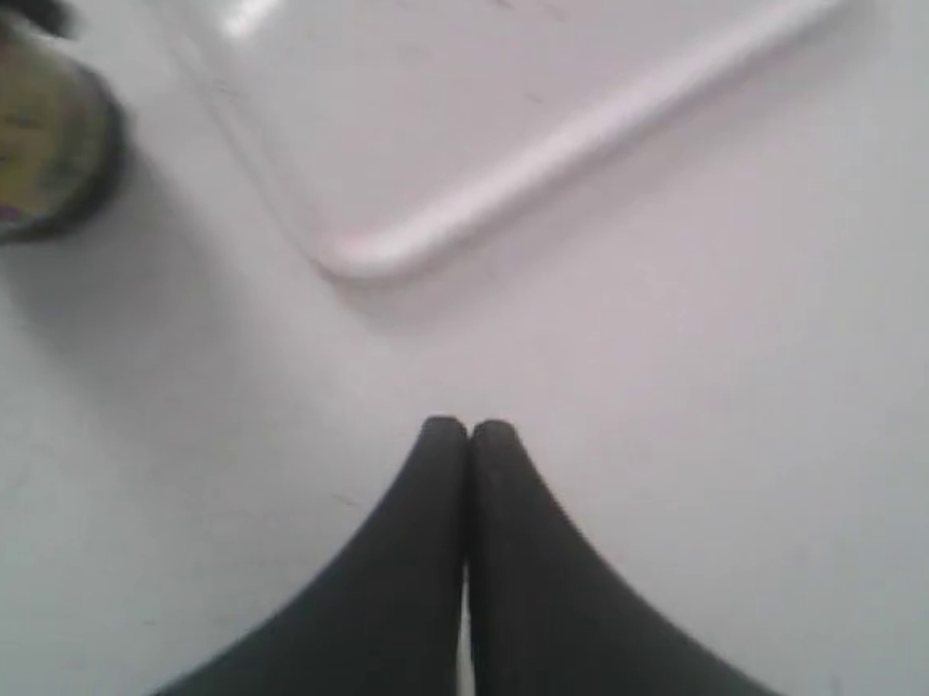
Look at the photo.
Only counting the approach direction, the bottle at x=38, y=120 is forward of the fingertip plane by 0.13 meters.
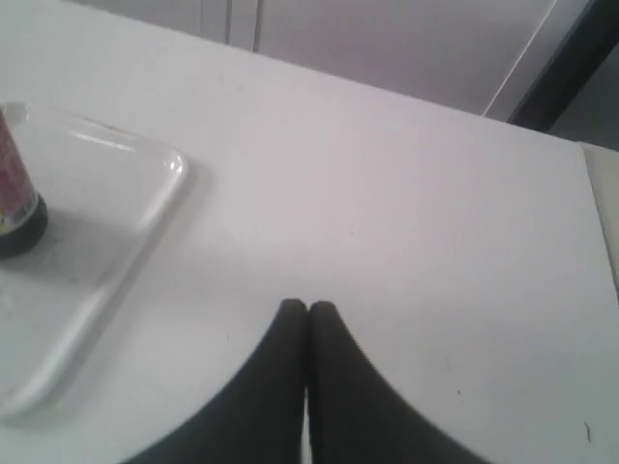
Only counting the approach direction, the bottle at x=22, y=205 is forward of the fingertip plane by 0.23 meters.
